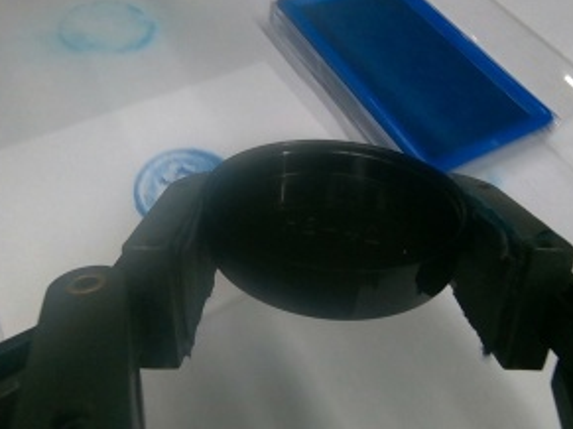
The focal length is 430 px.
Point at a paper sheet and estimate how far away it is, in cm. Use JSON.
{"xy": [48, 187], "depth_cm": 16.8}
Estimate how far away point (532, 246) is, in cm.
6.9
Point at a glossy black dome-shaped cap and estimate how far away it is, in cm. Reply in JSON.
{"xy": [335, 219], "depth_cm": 9.3}
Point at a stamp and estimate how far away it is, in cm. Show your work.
Position in the image: (176, 164)
Edges: (134, 195), (201, 150)
Size in pixels = √((201 − 134)² + (195 − 150)²) = 81 px
Physical size ≈ 3.4 cm
Depth = focal length × physical size / size in pixels = 430 × 3.4 / 81 = 18.0 cm
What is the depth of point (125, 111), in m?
0.195
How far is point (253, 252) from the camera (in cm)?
7.6
